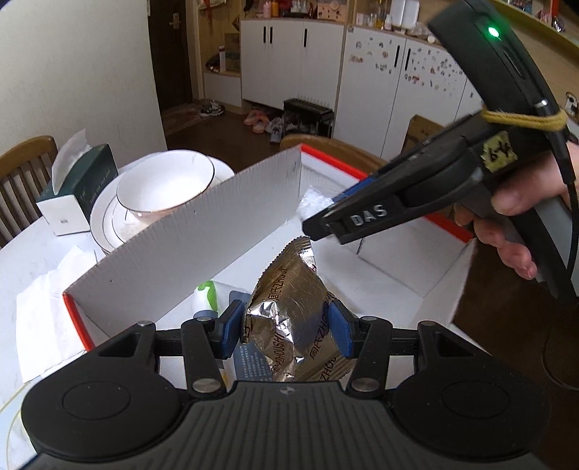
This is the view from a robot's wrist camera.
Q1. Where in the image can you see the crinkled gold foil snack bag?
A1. [292, 310]

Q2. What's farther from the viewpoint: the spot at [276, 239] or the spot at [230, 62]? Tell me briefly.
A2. Probably the spot at [230, 62].

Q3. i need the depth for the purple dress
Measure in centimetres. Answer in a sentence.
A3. This image doesn't seem to have a purple dress in it.

